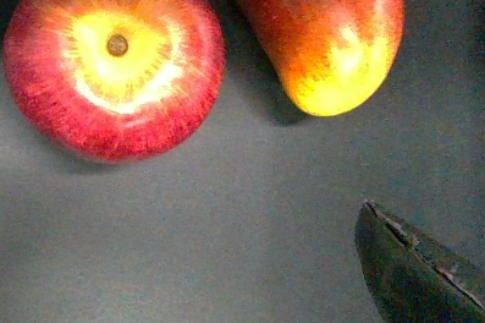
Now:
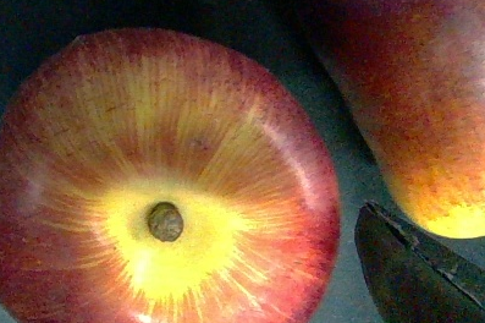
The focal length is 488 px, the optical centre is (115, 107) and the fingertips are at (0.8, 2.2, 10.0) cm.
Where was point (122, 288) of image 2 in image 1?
[91, 73]
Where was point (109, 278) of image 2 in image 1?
[84, 66]
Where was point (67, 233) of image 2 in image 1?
[60, 35]
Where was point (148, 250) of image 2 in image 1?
[107, 60]
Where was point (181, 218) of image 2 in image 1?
[126, 43]
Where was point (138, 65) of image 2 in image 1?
out of view
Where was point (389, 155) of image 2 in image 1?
[275, 53]
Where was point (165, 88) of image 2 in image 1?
out of view
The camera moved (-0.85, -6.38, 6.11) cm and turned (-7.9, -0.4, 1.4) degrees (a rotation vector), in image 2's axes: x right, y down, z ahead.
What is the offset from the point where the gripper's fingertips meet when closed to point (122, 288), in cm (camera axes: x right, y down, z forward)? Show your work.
Match in image 1: (91, 73)
Lens distortion: small
Without the rotation = (91, 73) rotated by (7.9, 0.4, -1.4) degrees = (92, 5)
Shift in y = 5 - 288 = -283 px
Pixels from centre = 5 - 107 = -102 px
Depth = (focal length * move down - pixels from centre * move ahead) / shift = (488 * (-6.38) - (-102) * 6.11) / (-283) = (-3113.44 - (-623.22)) / (-283) = -2490.22 / (-283) = 8.8 cm
Right of the camera = (x - centre x) * depth / focal length = (122 - 115) * 8.8 / 488 = 0.1 cm
Down from the camera = (y - centre y) * depth / focal length = (288 - 107) * 8.8 / 488 = 3.3 cm
From the fingertips = (right, down, depth) - fingertips = (0.1, 3.3, 8.8) - (0.8, 2.2, 10.0) = (-0.7, 1.1, -1.2) cm
Between the fingers? yes
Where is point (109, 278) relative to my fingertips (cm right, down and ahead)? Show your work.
Match in image 1: (84, 66)
Lens distortion: small
Without the rotation = (84, 66) rotated by (7.9, 0.4, -1.4) degrees = (85, -2)
Shift in y = -2 - 278 = -280 px
Pixels from centre = -2 - 107 = -109 px
Depth = (focal length * move down - pixels from centre * move ahead) / shift = (488 * (-6.38) - (-109) * 6.11) / (-280) = (-3113.44 - (-665.99)) / (-280) = -2447.45 / (-280) = 8.7 cm
Right of the camera = (x - centre x) * depth / focal length = (109 - 115) * 8.7 / 488 = -0.1 cm
Down from the camera = (y - centre y) * depth / focal length = (278 - 107) * 8.7 / 488 = 3.0 cm
From the fingertips = (right, down, depth) - fingertips = (-0.1, 3.0, 8.7) - (0.8, 2.2, 10.0) = (-0.9, 0.8, -1.3) cm
Between the fingers? yes
